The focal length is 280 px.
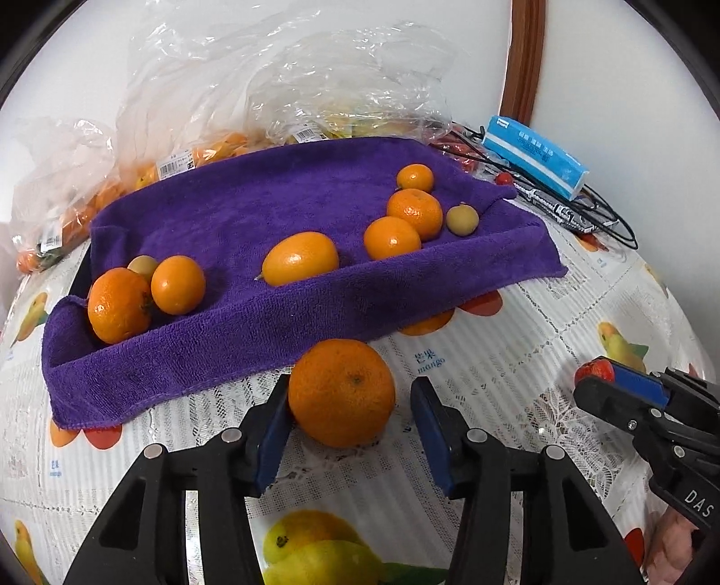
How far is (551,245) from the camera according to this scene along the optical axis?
0.178 metres

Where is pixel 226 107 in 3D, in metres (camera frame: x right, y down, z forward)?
(-0.147, -0.233, 0.224)

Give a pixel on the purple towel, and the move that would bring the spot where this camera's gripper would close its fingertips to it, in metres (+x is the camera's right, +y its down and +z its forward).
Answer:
(270, 212), offset (-0.070, -0.118, 0.082)

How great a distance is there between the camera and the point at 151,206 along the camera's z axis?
7.89 inches

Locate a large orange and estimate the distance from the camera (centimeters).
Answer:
(342,392), 9.2 centimeters

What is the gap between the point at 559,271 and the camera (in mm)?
184

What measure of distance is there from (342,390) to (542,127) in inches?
26.80

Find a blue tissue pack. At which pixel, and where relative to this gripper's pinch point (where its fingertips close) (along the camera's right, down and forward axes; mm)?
[536,155], offset (245, -247, 139)

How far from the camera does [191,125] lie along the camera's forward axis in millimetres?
213

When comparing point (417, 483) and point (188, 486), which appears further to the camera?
point (417, 483)

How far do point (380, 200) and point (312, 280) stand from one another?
148mm

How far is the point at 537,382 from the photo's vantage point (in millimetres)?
128

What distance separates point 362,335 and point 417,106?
0.882 ft

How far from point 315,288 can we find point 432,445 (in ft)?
0.249

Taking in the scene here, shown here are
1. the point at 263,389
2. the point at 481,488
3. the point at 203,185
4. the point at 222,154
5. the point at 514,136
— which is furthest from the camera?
the point at 514,136

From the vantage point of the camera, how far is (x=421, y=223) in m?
0.176

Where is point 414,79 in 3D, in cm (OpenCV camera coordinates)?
(6.4, -24.9, 21.3)

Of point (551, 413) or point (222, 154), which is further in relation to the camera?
point (222, 154)

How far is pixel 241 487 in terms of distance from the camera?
6.1cm

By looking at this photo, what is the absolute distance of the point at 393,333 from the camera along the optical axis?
0.147 meters
